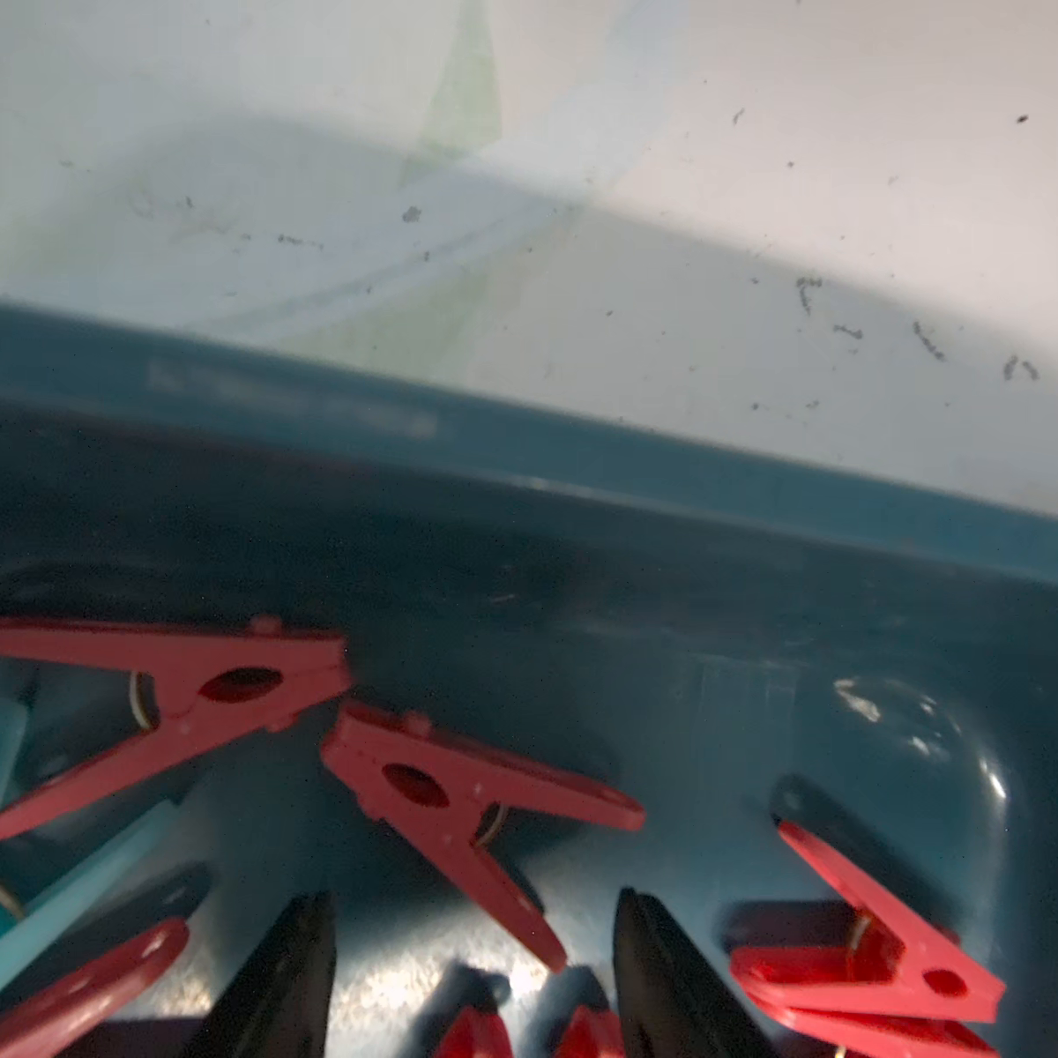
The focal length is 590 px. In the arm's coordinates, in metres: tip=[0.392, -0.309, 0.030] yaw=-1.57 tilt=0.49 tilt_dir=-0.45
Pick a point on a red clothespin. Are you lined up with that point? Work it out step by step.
Red clothespin: pixel (424, 780)
Going straight down, the gripper lands at: (468, 878)
Offset right in the image ~ -0.007 m
Offset up in the image ~ 0.016 m
Image right, in the arm's axes = (cos(yaw), sin(yaw)) = (cos(-1.57), sin(-1.57)) = (0.001, -1.000)
Image up, in the arm's axes = (-sin(yaw), cos(yaw)) = (1.000, 0.001)
Move = offset right * image right + offset up * image up = -0.007 * (0.001, -1.000) + 0.016 * (1.000, 0.001) = (0.016, 0.007) m
New position = tip + move = (0.392, -0.309) + (0.016, 0.007) = (0.408, -0.302) m
Distance to move = sqrt(0.016**2 + 0.007**2) = 0.017 m
Lined up (within 0.02 m)? 0.017 < 0.02, so yes
